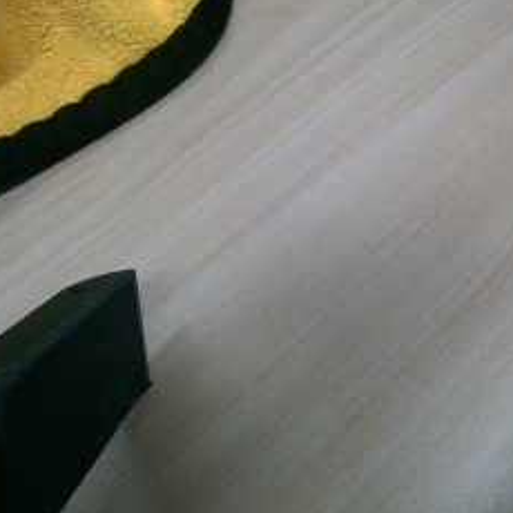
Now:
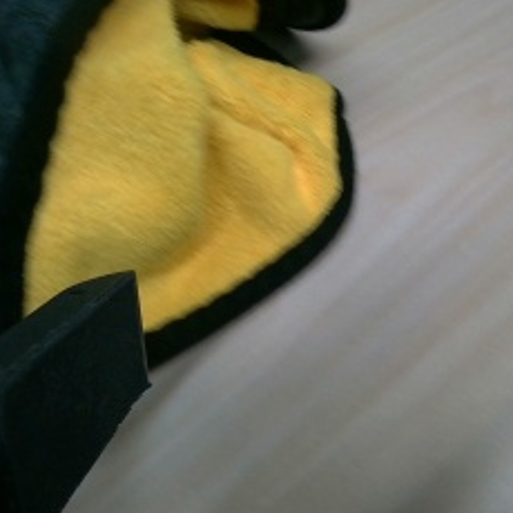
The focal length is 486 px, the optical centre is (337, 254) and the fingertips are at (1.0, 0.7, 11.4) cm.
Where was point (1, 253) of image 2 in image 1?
out of view
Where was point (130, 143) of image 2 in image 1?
out of view
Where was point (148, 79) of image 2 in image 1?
out of view
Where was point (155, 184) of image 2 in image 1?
out of view
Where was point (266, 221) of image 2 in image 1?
[100, 33]
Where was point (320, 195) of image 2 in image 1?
[174, 1]
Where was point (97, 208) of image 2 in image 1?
out of view
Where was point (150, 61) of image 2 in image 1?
out of view
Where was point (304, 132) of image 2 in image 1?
out of view
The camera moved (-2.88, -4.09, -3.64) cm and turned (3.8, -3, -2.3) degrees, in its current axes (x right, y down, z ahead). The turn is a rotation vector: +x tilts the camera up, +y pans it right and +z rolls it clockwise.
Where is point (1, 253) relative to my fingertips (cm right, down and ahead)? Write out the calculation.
Match in image 1: out of view, so can't triangulate
Depth ≈ 13.5 cm
Right of the camera = (x - centre x) * depth / focal length = (1 - 337) * 13.5 / 486 = -9.3 cm
Down from the camera = (y - centre y) * depth / focal length = (253 - 254) * 13.5 / 486 = 0.0 cm
Offset = (right, down, depth) - fingertips = (-9.3, 0.0, 13.5) - (1.0, 0.7, 11.4) = (-10.3, -0.7, 2.1) cm
Would closing now pinch that exact spot? no
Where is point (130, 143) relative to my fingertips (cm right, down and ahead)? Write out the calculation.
Match in image 1: out of view, so can't triangulate
Depth ≈ 14.1 cm
Right of the camera = (x - centre x) * depth / focal length = (130 - 337) * 14.1 / 486 = -6.0 cm
Down from the camera = (y - centre y) * depth / focal length = (143 - 254) * 14.1 / 486 = -3.2 cm
Offset = (right, down, depth) - fingertips = (-6.0, -3.2, 14.1) - (1.0, 0.7, 11.4) = (-7.0, -3.9, 2.7) cm
Would closing now pinch that exact spot? no
